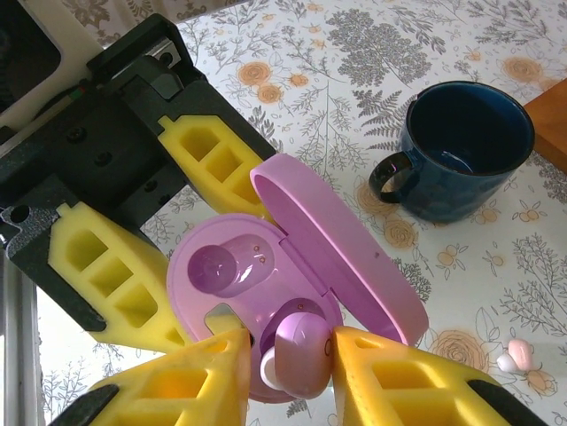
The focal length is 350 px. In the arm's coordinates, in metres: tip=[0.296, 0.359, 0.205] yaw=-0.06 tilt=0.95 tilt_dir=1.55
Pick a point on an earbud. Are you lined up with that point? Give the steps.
Earbud: at (299, 357)
Going straight down, the gripper lands at: (290, 344)
Gap right in the picture ≈ 0.003 m
Gap up in the picture ≈ -0.005 m
Picture right, in the arm's axes = (cos(yaw), sin(yaw)) = (cos(-0.06), sin(-0.06)) = (0.998, -0.060)
Picture up, in the arm's axes = (-sin(yaw), cos(yaw)) = (0.060, 0.998)
Move = gap right × picture right + gap up × picture up = 0.003 × (0.998, -0.060) + (-0.005) × (0.060, 0.998) = (0.003, -0.005) m
Target = tip + move = (0.296, 0.359) + (0.003, -0.005) = (0.299, 0.354) m
Distance to move = √(0.003² + (-0.005)²) = 0.006 m
Lined up (within 0.02 m)? 0.006 < 0.02, so yes
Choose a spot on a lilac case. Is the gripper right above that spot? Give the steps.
Lilac case: at (249, 268)
Going straight down, the gripper lands at: (290, 344)
Gap right in the picture ≈ -0.011 m
Gap up in the picture ≈ 0.021 m
Picture right, in the arm's axes = (cos(yaw), sin(yaw)) = (cos(-0.06), sin(-0.06)) = (0.998, -0.060)
Picture up, in the arm's axes = (-sin(yaw), cos(yaw)) = (0.060, 0.998)
Move = gap right × picture right + gap up × picture up = -0.011 × (0.998, -0.060) + 0.021 × (0.060, 0.998) = (-0.010, 0.022) m
Target = tip + move = (0.296, 0.359) + (-0.010, 0.022) = (0.286, 0.381) m
Distance to move = √((-0.010)² + 0.022²) = 0.024 m
Lined up (within 0.02 m)? 0.024 ≥ 0.02, so no
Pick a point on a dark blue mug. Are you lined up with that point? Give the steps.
Dark blue mug: at (467, 135)
Going straight down, the gripper lands at: (290, 344)
Gap right in the picture ≈ 0.151 m
Gap up in the picture ≈ 0.188 m
Picture right, in the arm's axes = (cos(yaw), sin(yaw)) = (cos(-0.06), sin(-0.06)) = (0.998, -0.060)
Picture up, in the arm's axes = (-sin(yaw), cos(yaw)) = (0.060, 0.998)
Move = gap right × picture right + gap up × picture up = 0.151 × (0.998, -0.060) + 0.188 × (0.060, 0.998) = (0.162, 0.179) m
Target = tip + move = (0.296, 0.359) + (0.162, 0.179) = (0.458, 0.538) m
Distance to move = √(0.162² + 0.179²) = 0.241 m
Lined up (within 0.02 m)? 0.241 ≥ 0.02, so no
